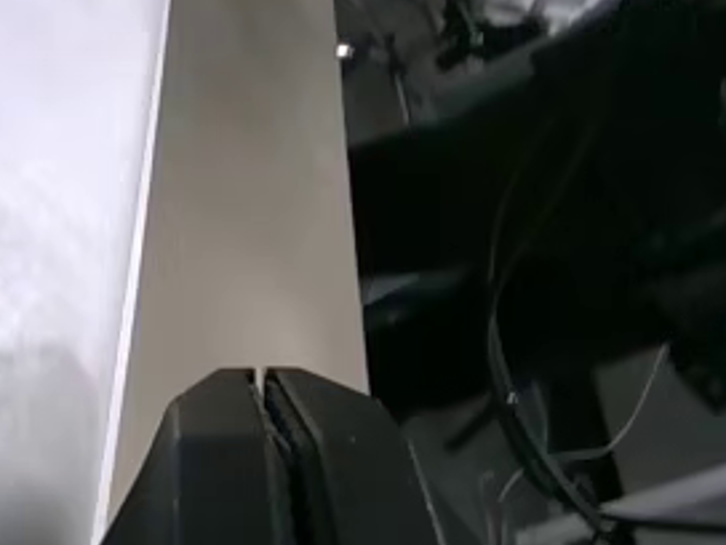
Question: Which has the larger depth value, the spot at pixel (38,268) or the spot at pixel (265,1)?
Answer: the spot at pixel (265,1)

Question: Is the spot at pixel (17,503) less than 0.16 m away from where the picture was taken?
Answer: yes

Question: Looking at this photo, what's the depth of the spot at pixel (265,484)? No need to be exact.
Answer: 0.07 m

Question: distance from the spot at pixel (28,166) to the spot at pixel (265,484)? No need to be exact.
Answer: 0.07 m

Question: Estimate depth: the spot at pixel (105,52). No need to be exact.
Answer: 0.15 m

